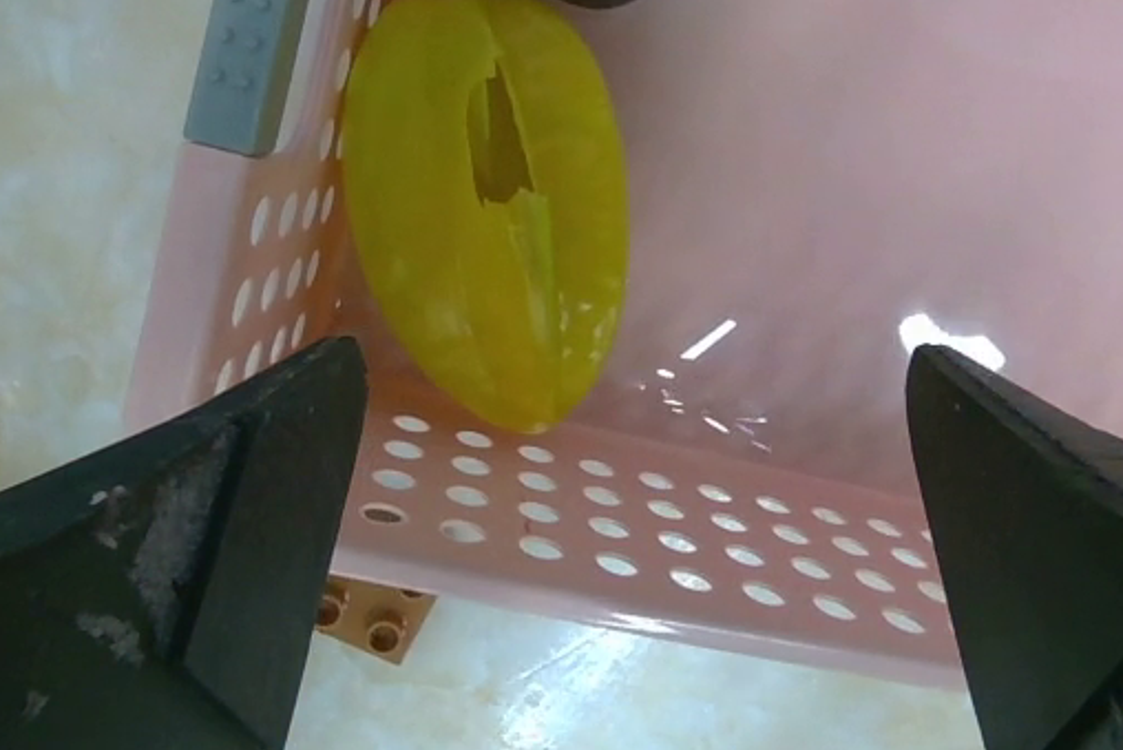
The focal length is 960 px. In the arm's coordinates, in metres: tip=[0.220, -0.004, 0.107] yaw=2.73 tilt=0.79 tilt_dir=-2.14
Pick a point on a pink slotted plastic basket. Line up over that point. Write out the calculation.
Pink slotted plastic basket: pixel (1077, 67)
Going straight down, the gripper lands at: (588, 313)
Offset right in the picture ≈ 0.132 m
Offset up in the picture ≈ 0.057 m
Picture right, in the arm's axes = (cos(yaw), sin(yaw)) = (cos(2.73), sin(2.73)) = (-0.916, 0.400)
Picture up, in the arm's axes = (-sin(yaw), cos(yaw)) = (-0.400, -0.916)
Move = offset right · picture right + offset up · picture up = 0.132 · (-0.916, 0.400) + 0.057 · (-0.400, -0.916) = (-0.144, 0.001) m
Target = tip + move = (0.220, -0.004) + (-0.144, 0.001) = (0.076, -0.003) m
Length of the move = √((-0.144)² + 0.001²) = 0.144 m
Lined up before moving (within 0.02 m)? 0.144 ≥ 0.02, so no
